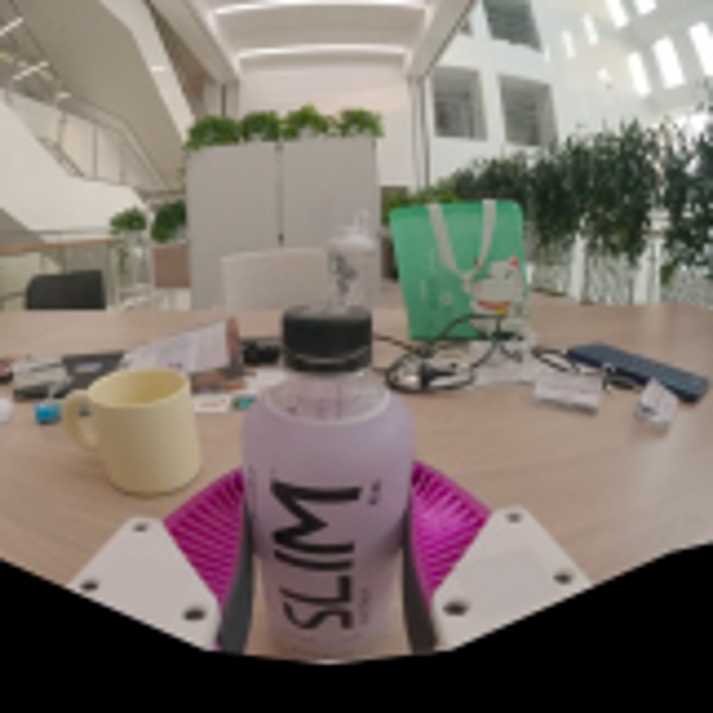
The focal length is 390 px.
Q1. The point at (245, 90) closer than the point at (604, 188)? (yes/no)
A1. No

Q2. What's the camera depth reading for the point at (161, 210)? Reply in plain English.
A2. Estimated at 3.00 meters.

Q3. Find the distance between the point at (197, 214) and the camera. Reply in plain English.
A3. It's about 2.85 meters away.

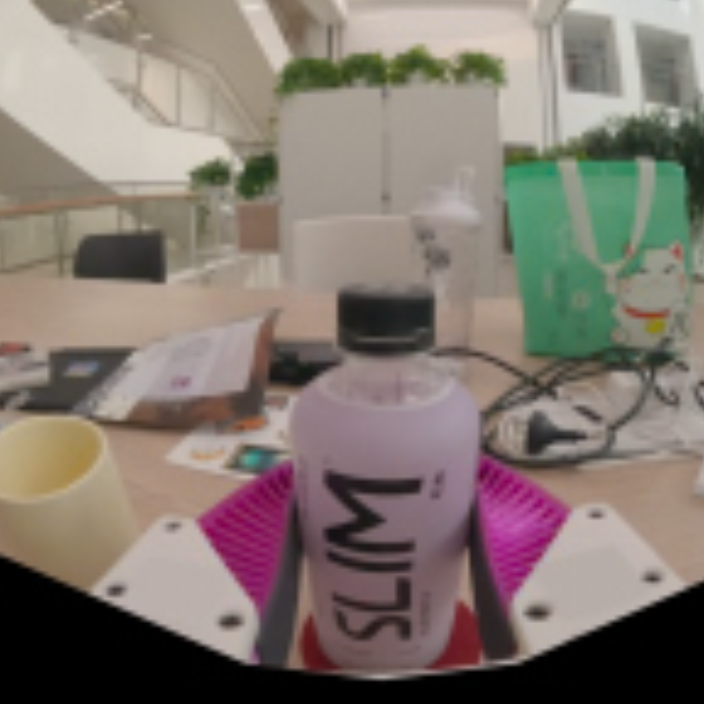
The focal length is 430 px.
Q4. The point at (354, 506) closer than the point at (70, 178)? (yes/no)
A4. Yes

Q5. What's the camera depth reading for the point at (36, 286)? Reply in plain English.
A5. Estimated at 1.08 meters.

Q6. Find the distance between the point at (584, 154) and the camera. Reply in plain English.
A6. It's about 4.01 meters away.

